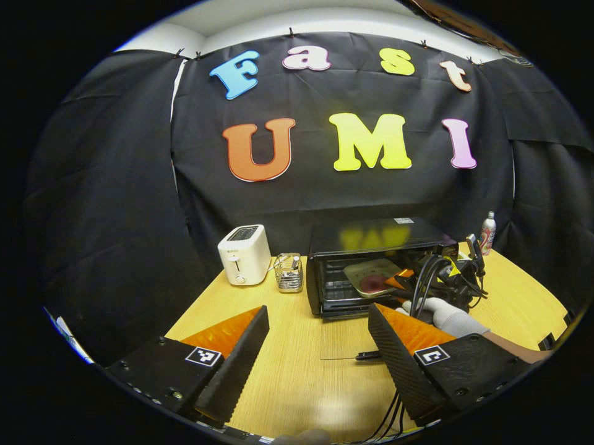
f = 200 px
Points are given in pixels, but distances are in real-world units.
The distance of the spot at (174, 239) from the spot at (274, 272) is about 0.492 m.
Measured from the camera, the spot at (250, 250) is 0.553 m away.
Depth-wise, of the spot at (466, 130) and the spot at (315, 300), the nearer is the spot at (315, 300).
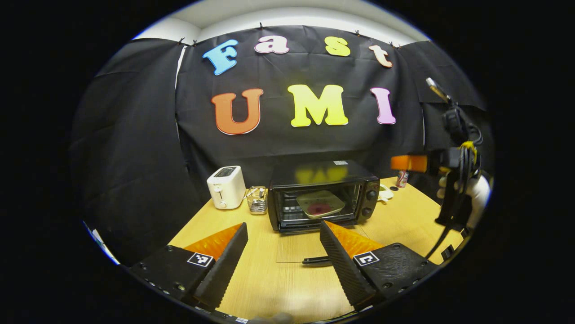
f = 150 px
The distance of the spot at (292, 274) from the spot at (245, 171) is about 0.684 m.
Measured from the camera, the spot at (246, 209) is 0.571 m away.
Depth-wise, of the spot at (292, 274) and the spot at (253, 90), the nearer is the spot at (292, 274).
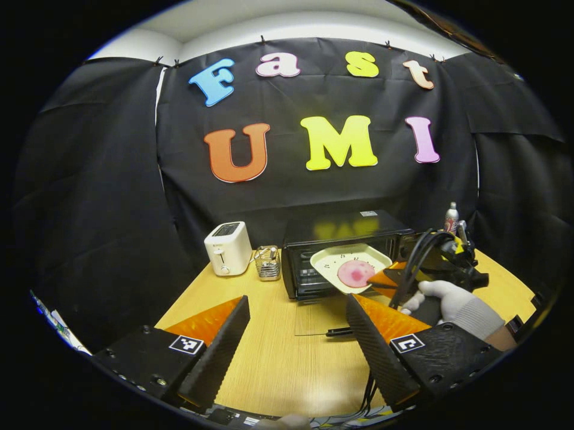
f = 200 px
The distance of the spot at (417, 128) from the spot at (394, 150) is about 0.229 m.
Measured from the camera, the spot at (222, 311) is 0.113 m away.
